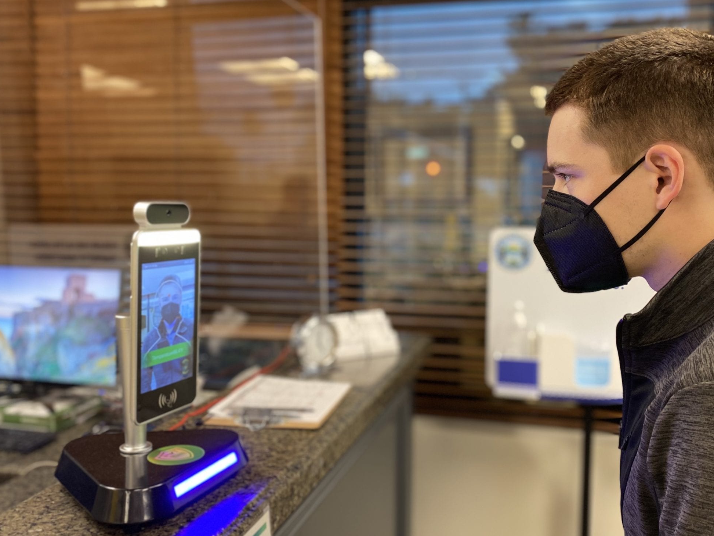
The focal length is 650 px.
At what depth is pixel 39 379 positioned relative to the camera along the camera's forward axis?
1831 millimetres

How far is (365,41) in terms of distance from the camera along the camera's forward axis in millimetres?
2605

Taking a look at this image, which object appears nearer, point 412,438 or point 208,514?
point 208,514

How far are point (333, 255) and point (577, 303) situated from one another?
3.44 feet

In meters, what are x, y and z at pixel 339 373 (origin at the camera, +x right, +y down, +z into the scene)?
(-0.05, 0.30, 1.86)

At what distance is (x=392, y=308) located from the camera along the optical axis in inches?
102

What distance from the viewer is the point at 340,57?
2616 millimetres

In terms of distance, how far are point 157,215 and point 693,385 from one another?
73cm

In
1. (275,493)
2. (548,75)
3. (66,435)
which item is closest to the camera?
(275,493)

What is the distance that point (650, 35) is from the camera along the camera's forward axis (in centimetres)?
90

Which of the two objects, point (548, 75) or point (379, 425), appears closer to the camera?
point (379, 425)

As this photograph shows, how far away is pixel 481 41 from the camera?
8.01 feet

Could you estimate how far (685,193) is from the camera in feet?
2.80

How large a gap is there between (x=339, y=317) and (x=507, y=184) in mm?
870

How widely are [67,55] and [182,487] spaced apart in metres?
1.23

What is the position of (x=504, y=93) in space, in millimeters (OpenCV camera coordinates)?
(560, -662, 2426)

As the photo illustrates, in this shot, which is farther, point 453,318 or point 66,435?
point 453,318

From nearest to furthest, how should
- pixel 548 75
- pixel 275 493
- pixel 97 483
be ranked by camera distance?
pixel 97 483
pixel 275 493
pixel 548 75

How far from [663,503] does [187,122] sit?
1689 mm

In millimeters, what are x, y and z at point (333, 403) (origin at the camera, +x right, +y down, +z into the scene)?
(-54, 313, 1496)

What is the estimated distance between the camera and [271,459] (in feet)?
3.88

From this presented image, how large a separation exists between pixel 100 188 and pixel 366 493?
3.91ft

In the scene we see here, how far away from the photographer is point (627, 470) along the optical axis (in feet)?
2.98
